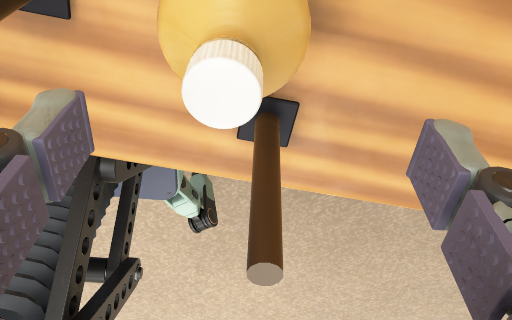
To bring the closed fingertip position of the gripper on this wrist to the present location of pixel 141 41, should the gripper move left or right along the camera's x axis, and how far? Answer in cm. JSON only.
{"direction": "left", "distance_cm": 7.5}

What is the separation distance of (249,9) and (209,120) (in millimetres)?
49

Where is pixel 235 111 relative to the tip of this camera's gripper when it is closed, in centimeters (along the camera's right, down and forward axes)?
(-0.7, -0.8, 0.9)

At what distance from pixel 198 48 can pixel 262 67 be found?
24mm

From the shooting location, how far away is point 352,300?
1689 millimetres

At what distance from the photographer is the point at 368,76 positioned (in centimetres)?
29.1

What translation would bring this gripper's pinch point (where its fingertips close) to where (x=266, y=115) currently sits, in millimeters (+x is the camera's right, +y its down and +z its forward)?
(8, -23, 163)

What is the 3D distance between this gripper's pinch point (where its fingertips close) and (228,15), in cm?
5.3

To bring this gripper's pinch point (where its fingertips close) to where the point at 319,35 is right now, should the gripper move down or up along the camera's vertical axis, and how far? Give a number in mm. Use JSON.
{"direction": "up", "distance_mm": 71}

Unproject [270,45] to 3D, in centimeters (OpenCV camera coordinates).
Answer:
(0.6, -4.6, 17.2)

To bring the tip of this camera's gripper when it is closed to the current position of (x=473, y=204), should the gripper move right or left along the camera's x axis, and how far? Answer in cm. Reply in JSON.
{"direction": "right", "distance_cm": 5.4}

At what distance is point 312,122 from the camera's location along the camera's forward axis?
0.315 meters

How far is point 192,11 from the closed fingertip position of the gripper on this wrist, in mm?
63

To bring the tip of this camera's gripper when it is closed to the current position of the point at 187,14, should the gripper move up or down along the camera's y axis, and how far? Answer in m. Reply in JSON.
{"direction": "up", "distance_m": 0.049}

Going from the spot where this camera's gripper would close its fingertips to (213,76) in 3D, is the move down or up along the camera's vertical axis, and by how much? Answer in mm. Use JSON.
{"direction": "up", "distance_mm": 19}

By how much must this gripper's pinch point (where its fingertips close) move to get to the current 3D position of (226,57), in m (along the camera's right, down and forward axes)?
(-0.009, -0.024, -0.002)

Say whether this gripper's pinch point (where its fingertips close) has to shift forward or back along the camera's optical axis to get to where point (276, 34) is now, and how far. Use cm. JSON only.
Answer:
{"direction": "forward", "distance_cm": 3.3}

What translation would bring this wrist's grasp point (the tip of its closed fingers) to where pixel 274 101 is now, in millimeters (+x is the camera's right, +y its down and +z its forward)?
(14, -32, 161)

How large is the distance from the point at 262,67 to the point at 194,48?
3.1cm

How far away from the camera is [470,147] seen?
0.122 m
